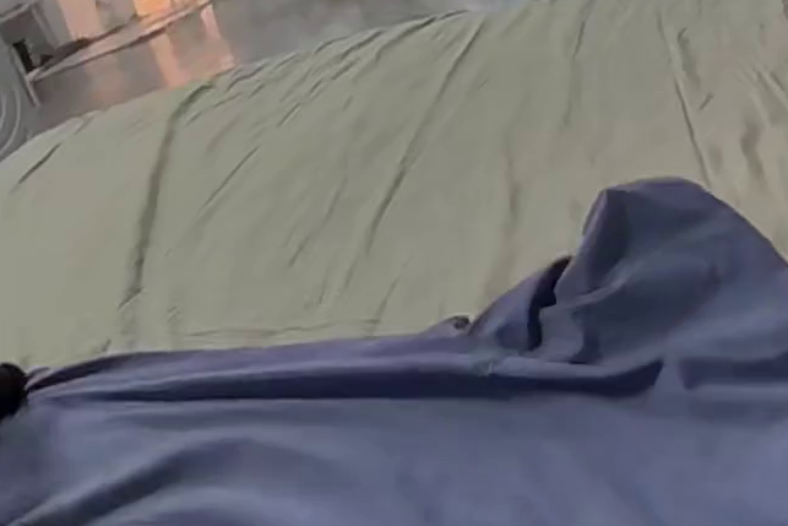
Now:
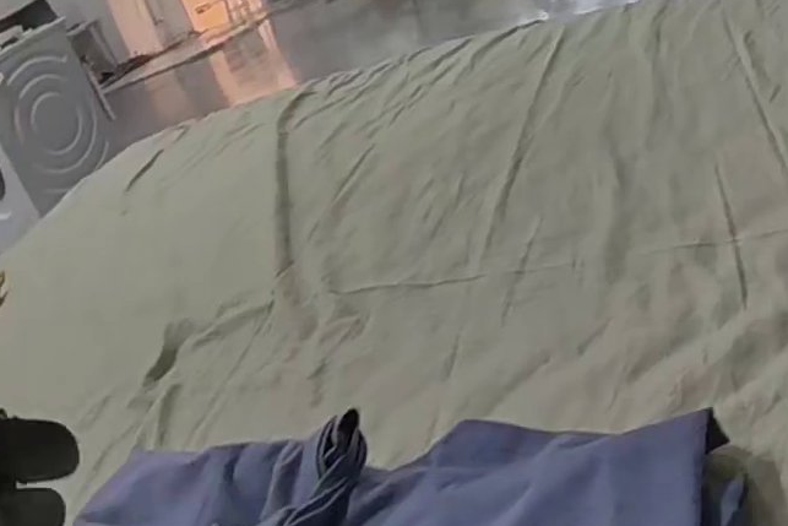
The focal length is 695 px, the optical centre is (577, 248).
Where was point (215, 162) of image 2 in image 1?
[102, 159]
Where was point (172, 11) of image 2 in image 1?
out of view
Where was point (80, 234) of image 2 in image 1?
out of view
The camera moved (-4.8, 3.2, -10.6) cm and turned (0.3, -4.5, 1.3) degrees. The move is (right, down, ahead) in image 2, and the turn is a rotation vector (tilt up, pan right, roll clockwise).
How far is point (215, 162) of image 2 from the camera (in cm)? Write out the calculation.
Same point in image 1: (102, 159)
Lens distortion: too large to triangulate
Depth by eye ≈ 101.8 cm
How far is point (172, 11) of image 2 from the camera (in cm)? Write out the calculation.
Same point in image 1: out of view, so can't triangulate
Depth by eye ≈ 659.9 cm
